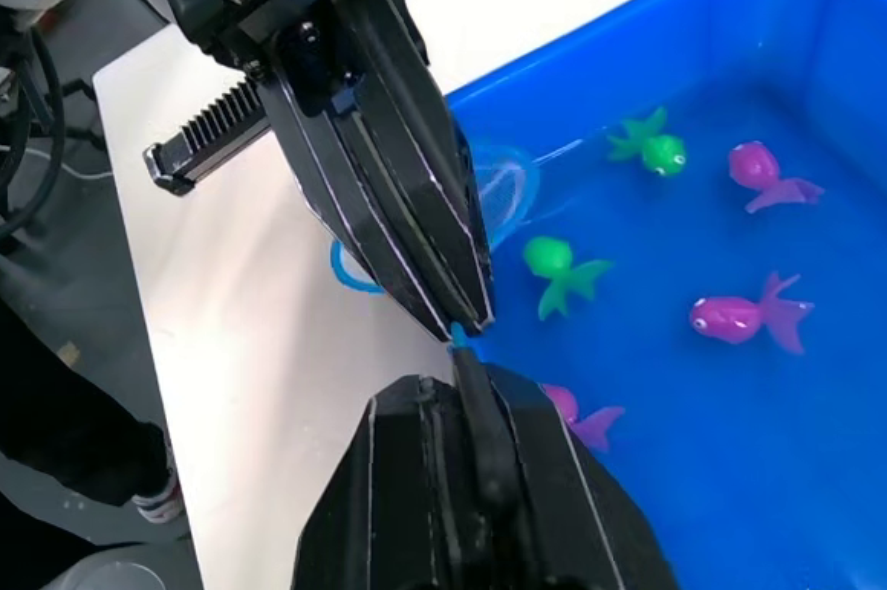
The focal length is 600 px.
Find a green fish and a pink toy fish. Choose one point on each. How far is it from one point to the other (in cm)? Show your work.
Green fish: pixel (548, 256), depth: about 24.2 cm
Pink toy fish: pixel (756, 168), depth: about 23.7 cm
Offset across the image: about 8.9 cm
Depth offset = 24.2 - 23.7 = 0.5 cm
Total distance = sqrt(offset across the image^2 + depth offset^2) = sqrt(8.9^2 + 0.5^2) = 8.9 cm
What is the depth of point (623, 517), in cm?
6.3
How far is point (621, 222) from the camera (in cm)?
25.3
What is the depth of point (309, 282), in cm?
32.7
